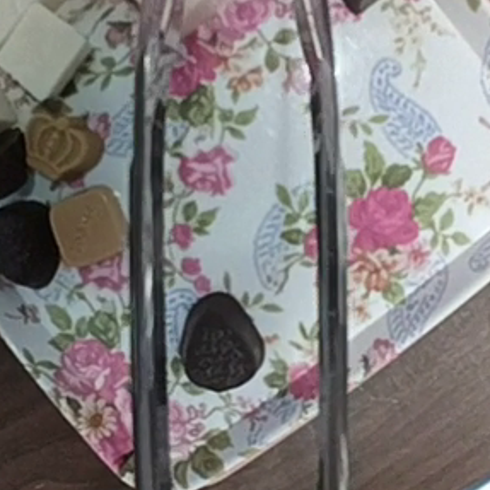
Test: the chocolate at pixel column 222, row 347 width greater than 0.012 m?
yes

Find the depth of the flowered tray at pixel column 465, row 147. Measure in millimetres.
about 193 mm

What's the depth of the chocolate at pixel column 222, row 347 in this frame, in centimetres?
about 19.2 cm

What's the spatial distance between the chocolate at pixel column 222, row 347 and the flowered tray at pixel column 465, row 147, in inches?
about 4.4 in

